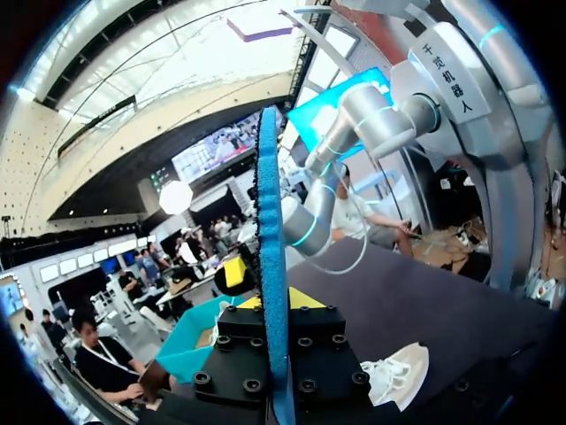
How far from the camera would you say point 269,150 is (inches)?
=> Point 269,150 sits about 2.6 inches away.
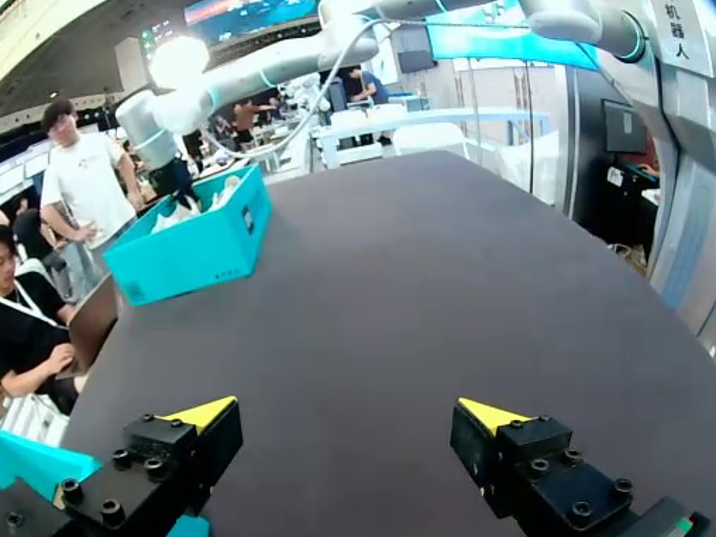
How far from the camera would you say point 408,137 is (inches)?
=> Point 408,137 sits about 62.9 inches away.
